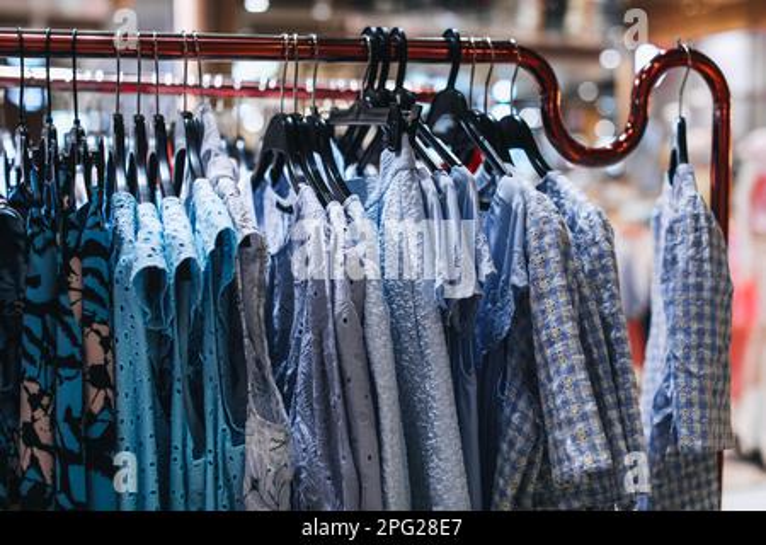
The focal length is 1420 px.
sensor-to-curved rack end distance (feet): 7.7
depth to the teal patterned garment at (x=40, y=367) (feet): 6.6
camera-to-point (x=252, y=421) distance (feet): 6.7
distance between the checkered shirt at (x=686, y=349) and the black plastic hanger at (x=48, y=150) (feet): 3.4
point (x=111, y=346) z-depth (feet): 6.6
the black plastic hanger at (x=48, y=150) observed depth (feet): 6.8
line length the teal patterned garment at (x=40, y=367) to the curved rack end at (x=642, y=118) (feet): 3.5
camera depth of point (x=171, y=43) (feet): 7.0
